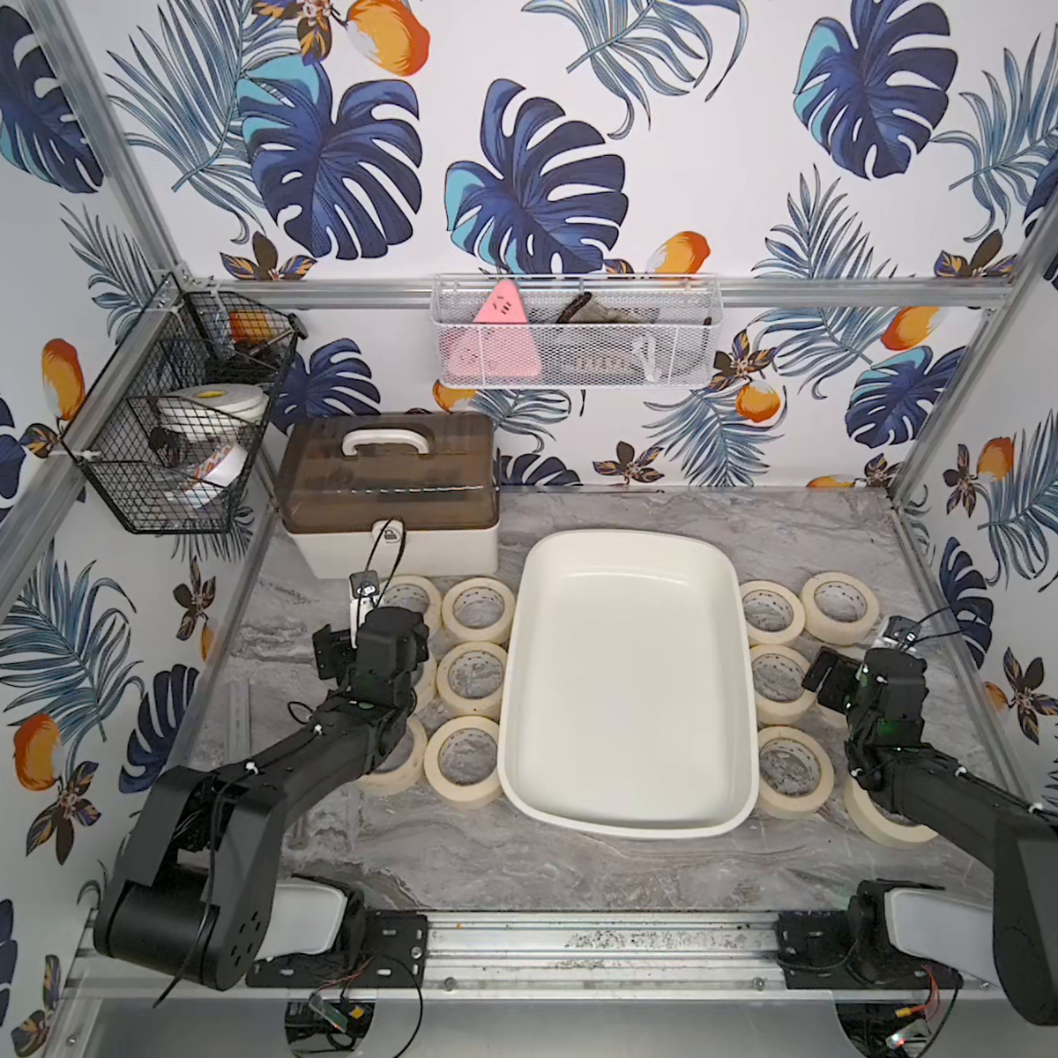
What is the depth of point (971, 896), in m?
0.802
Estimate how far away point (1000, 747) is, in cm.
97.1
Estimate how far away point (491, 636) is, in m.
0.996
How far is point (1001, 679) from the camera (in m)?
0.989
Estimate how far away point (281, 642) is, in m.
1.028
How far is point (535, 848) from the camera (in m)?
0.841
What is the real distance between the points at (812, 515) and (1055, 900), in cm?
82.9
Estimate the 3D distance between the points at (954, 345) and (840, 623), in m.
0.475
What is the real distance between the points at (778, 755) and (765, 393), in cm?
58.5
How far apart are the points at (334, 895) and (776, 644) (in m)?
0.686
